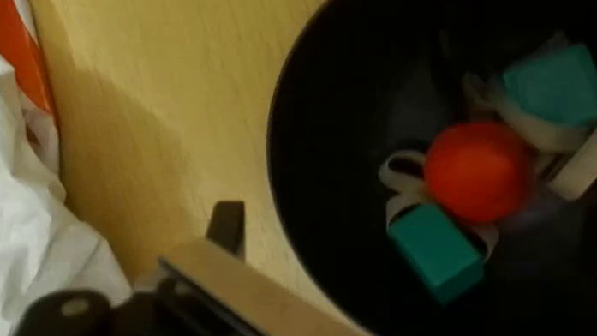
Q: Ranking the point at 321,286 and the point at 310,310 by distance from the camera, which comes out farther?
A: point at 321,286
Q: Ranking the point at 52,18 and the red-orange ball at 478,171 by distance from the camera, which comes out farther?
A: point at 52,18
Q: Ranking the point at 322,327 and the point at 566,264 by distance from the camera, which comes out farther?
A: point at 566,264
